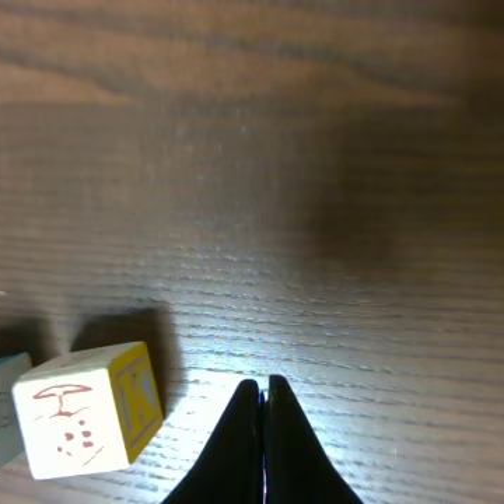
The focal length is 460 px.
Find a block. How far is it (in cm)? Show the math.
Location: (86, 399)
Opposite edges: (21, 428), (157, 397)
Apparent size = sqrt((157 - 21)^2 + (428 - 397)^2) = 139 px
Real size ≈ 4.1 cm
Depth = focal length * real size / apparent size = 460 * 4.1 / 139 = 13.6 cm
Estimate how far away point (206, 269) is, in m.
0.15
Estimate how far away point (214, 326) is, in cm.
15.2
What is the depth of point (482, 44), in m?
0.13
